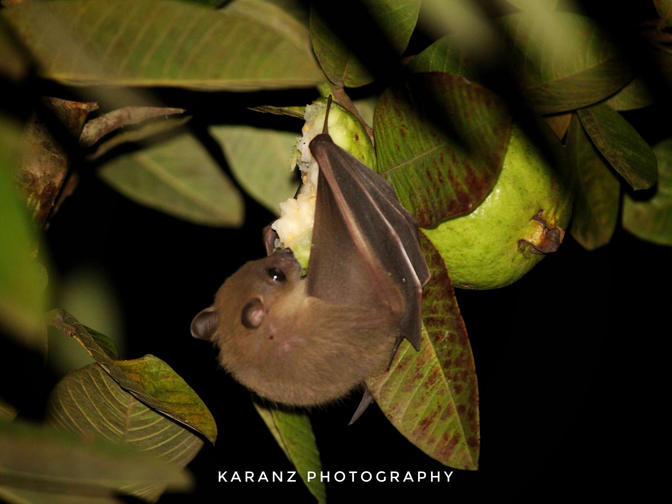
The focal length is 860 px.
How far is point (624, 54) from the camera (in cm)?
31.7
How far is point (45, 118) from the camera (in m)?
0.31
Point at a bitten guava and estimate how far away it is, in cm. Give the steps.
Pixel: (309, 168)
Edges: (287, 246), (343, 107)
Size in pixels = sqrt((343 - 287)^2 + (246 - 107)^2) = 150 px
Real size ≈ 6.1 cm
Depth = focal length * real size / size in pixels = 860 * 6.1 / 150 = 35.0 cm
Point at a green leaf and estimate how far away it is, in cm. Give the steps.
Pixel: (435, 379)
Edges: (421, 232), (441, 462)
Size in pixels = sqrt((441 - 421)^2 + (462 - 232)^2) = 231 px
Real size ≈ 8.7 cm
Depth = focal length * real size / size in pixels = 860 * 8.7 / 231 = 32.4 cm
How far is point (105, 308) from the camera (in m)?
0.40
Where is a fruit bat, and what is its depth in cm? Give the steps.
Pixel: (328, 298)
Edges: (261, 395), (392, 188)
Size in pixels = sqrt((392 - 261)^2 + (395 - 188)^2) = 245 px
Real size ≈ 10.2 cm
Depth = focal length * real size / size in pixels = 860 * 10.2 / 245 = 35.8 cm
